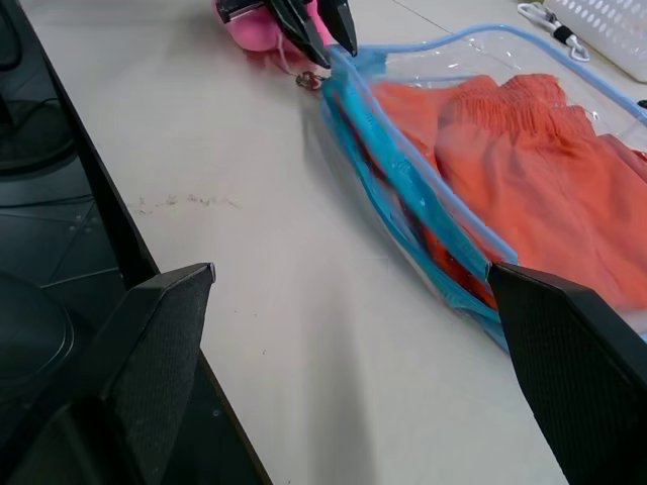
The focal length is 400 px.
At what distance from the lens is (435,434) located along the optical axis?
6.08 inches

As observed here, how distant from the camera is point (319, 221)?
8.85 inches

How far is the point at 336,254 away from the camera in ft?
0.691

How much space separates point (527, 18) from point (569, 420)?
0.670m

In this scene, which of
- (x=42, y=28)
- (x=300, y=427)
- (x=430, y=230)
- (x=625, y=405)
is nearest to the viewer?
(x=625, y=405)

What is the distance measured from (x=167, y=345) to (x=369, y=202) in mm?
183

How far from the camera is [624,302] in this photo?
19.7 cm

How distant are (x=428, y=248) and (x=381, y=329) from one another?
4.8 cm

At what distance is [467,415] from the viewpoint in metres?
0.162

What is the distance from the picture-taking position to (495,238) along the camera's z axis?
0.582ft

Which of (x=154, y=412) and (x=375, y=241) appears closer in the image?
(x=154, y=412)

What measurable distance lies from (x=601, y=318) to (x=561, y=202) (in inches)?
7.18

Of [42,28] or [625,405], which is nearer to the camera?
[625,405]

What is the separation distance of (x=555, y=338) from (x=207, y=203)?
0.185m

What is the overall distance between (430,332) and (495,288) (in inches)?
3.67

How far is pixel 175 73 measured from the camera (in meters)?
0.293

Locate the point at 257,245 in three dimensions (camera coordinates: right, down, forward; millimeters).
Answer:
(-32, 2, 207)

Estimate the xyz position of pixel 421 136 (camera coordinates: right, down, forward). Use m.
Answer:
(0.062, -0.064, 0.245)

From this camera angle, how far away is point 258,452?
0.463 ft

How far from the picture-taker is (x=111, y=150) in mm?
233

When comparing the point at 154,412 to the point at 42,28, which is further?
the point at 42,28

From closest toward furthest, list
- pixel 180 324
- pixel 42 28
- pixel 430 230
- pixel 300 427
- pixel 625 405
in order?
1. pixel 625 405
2. pixel 180 324
3. pixel 300 427
4. pixel 430 230
5. pixel 42 28

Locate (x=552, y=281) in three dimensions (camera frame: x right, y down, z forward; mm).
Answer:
(47, 8, 79)
